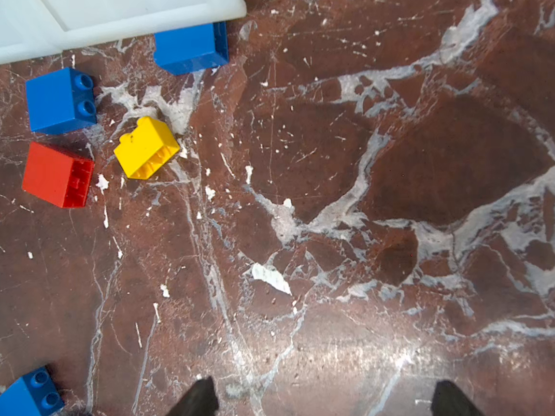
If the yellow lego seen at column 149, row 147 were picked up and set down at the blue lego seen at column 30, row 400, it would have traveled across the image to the left.
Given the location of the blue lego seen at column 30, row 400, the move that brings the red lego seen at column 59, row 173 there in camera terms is 0.03 meters left, 0.14 meters down and 0.01 meters forward.
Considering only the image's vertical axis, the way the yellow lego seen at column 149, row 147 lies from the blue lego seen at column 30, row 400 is up.
